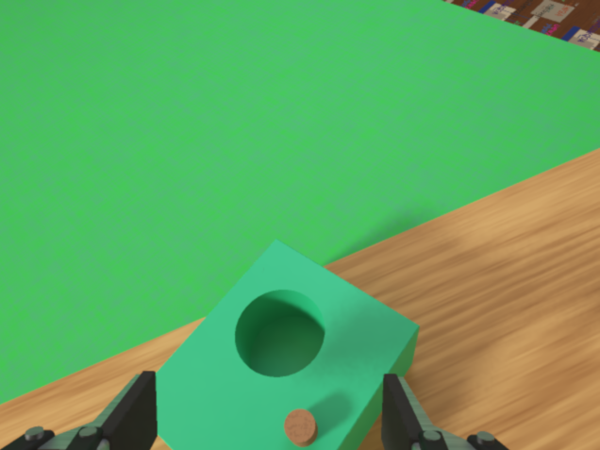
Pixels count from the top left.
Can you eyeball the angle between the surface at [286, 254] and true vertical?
90 deg.
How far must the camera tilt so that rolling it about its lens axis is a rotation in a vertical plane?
54 deg.
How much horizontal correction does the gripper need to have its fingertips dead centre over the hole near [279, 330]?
2 inches.
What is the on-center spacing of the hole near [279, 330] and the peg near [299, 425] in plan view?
2 inches.
